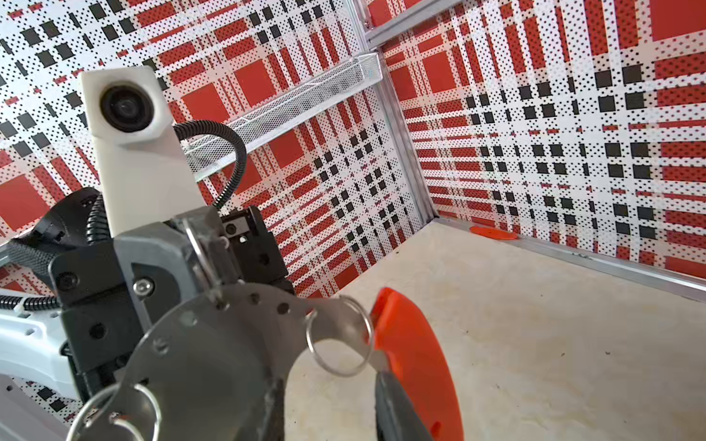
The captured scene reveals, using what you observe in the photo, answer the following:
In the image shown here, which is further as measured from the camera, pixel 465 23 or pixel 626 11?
pixel 465 23

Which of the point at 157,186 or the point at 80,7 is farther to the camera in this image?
the point at 80,7

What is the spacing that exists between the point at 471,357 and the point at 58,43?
0.83 m

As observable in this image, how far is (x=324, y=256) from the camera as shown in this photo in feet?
2.71

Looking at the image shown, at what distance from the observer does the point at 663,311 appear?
454 millimetres

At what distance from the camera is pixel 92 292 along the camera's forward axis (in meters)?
0.13

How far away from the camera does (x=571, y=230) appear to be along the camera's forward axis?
63.6 centimetres

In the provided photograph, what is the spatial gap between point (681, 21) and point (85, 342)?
1.939 feet

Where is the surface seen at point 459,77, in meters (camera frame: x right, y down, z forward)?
(0.204, -0.261, 0.640)

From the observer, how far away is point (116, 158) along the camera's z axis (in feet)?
0.47

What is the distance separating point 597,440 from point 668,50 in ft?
1.38

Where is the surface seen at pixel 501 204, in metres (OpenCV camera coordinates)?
(0.325, -0.033, 0.737)

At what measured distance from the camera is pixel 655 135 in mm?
455

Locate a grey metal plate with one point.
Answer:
(213,360)

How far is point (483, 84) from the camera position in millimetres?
608

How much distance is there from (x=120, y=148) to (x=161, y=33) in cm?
58.5

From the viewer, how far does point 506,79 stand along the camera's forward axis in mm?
569

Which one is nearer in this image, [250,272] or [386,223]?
[250,272]
